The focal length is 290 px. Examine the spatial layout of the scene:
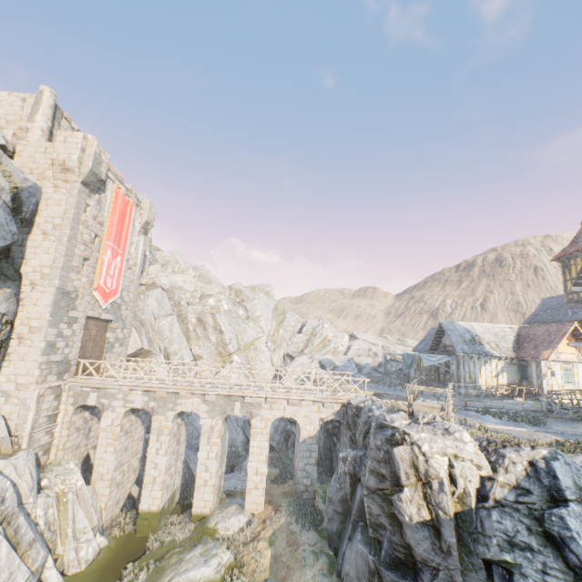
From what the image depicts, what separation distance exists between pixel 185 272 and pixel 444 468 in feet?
111

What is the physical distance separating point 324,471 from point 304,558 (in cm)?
937

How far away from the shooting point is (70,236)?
56.4ft

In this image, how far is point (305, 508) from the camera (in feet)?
54.3

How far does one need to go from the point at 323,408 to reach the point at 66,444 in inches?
613

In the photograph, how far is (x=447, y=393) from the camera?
11.9 metres

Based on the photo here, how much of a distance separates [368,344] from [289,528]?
3041 cm

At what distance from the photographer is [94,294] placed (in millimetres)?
19766

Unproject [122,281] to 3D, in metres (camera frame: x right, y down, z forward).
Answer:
(-13.38, -0.69, 23.10)

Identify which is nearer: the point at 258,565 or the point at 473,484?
the point at 473,484

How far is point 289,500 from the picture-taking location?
17.5 metres

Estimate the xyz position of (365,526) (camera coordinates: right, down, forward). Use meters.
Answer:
(3.04, 9.63, 11.85)

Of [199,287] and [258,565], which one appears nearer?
[258,565]

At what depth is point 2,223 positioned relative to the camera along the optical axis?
14.0m

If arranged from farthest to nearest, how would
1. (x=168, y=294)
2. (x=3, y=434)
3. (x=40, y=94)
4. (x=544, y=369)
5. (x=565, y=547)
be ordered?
(x=168, y=294) → (x=544, y=369) → (x=40, y=94) → (x=3, y=434) → (x=565, y=547)

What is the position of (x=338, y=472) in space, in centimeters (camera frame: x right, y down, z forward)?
(238, 918, 1470)

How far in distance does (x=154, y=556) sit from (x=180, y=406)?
6.98m

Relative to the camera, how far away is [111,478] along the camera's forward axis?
17.0 meters

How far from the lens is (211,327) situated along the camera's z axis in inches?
1370

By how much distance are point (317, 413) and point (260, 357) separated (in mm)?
18969

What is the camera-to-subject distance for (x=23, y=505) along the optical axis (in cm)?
1324

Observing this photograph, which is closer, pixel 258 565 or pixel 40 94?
pixel 258 565

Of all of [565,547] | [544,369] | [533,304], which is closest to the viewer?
[565,547]
